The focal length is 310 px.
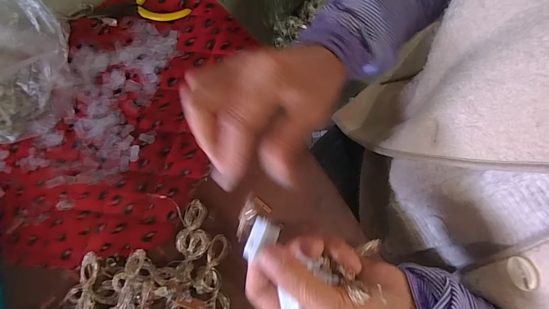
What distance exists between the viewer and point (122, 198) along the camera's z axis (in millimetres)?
334

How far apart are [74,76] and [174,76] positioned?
0.387ft

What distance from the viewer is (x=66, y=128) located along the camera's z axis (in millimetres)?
354

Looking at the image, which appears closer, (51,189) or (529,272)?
(529,272)

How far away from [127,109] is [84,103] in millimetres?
51

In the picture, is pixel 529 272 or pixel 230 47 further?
pixel 230 47

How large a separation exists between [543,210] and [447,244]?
11.2cm

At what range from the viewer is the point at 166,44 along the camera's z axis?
35.8cm

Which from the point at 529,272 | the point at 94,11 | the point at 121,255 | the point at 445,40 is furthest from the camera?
the point at 94,11

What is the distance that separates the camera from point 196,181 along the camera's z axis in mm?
331

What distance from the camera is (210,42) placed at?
35.3cm

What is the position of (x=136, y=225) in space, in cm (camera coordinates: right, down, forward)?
(-14.2, 7.3, 32.5)

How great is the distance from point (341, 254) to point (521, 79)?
17.0cm

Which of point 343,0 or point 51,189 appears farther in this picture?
point 51,189

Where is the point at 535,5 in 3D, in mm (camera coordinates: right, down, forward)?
(165, -94, 181)

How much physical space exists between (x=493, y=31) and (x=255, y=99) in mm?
181

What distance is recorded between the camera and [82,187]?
1.122 feet

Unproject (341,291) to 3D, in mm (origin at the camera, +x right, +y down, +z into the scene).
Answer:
(46, 93, 211)

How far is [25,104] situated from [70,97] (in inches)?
1.86

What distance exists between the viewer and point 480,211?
0.816ft

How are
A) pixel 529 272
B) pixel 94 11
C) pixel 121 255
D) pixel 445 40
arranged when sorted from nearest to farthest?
pixel 529 272, pixel 445 40, pixel 121 255, pixel 94 11

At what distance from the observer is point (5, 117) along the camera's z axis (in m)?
0.346

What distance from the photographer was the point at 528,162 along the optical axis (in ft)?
0.638
